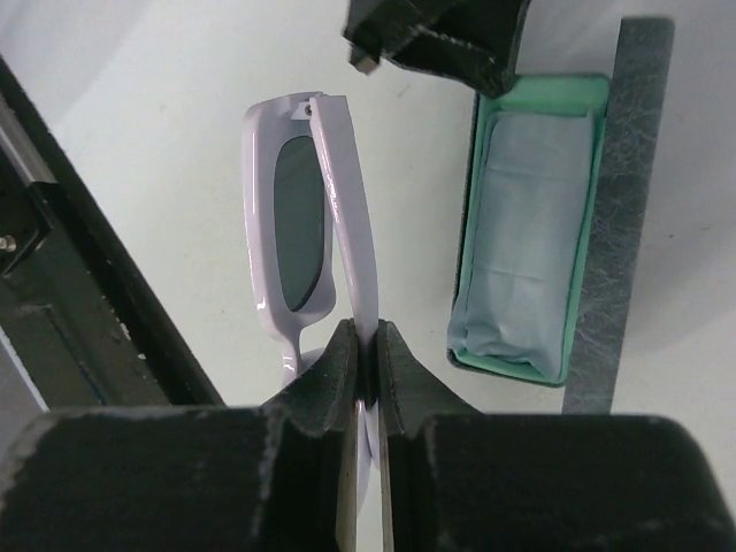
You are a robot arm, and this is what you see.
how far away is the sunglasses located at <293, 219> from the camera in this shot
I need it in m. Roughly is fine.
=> Around 0.13 metres.
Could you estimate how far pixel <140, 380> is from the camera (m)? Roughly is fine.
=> Around 0.35 metres.
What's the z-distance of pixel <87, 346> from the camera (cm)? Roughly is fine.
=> Around 37 centimetres.
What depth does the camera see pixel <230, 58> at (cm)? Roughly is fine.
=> Around 30 centimetres.
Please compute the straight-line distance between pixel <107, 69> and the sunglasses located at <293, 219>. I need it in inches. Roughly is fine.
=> Around 12 inches.
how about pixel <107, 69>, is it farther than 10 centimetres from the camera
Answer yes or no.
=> Yes.
